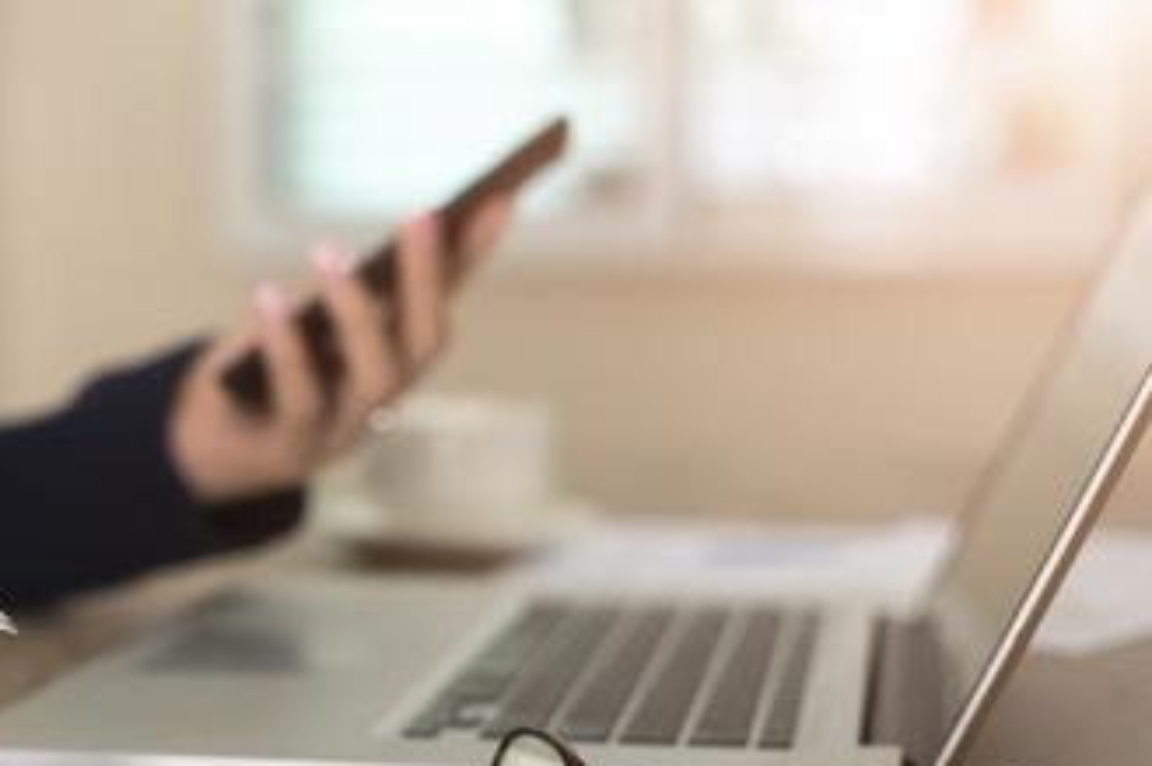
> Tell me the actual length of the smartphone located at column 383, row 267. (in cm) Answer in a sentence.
That's around 16 centimeters.
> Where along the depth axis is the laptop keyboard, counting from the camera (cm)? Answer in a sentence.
I'd estimate 116 centimeters.
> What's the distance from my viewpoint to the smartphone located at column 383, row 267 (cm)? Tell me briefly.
Approximately 137 centimeters.
